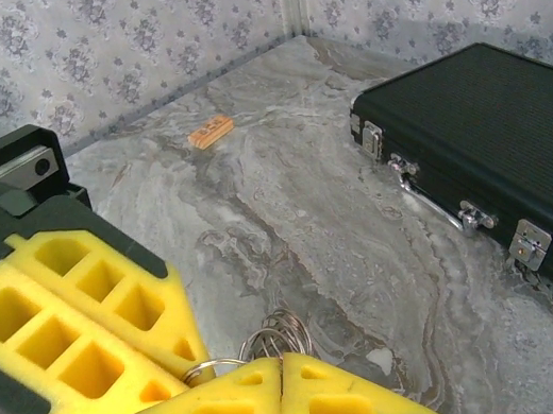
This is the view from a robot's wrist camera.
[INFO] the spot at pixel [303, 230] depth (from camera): 42.5 centimeters
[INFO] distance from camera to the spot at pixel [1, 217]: 10.6 centimeters
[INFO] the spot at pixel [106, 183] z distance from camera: 54.7 centimeters
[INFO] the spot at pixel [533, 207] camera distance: 31.2 centimeters
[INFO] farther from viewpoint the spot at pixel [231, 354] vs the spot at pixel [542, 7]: the spot at pixel [542, 7]
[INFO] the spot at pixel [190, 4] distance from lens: 68.6 centimeters
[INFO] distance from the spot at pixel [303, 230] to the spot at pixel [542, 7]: 40.0 centimeters
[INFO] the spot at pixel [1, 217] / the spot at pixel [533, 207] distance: 33.6 centimeters
